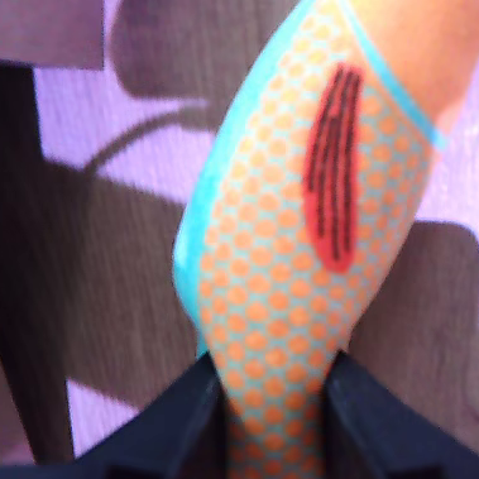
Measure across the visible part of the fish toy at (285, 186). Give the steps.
Actual span ~ 4.4 cm
Endpoints: (208, 159), (408, 230)
Span in the image = sqrt((408 - 208)**2 + (230 - 159)**2) = 212 px
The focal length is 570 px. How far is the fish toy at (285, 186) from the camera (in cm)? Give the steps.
Distance = focal length * actual span / span in the image = 570 * 4.4 / 212 = 11.8 cm
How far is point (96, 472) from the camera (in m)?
0.058
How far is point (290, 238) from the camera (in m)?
0.107
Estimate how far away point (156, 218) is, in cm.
17.5
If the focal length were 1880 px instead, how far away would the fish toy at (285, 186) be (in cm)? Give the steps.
Distance = focal length * actual span / span in the image = 1880 * 4.4 / 212 = 39.0 cm
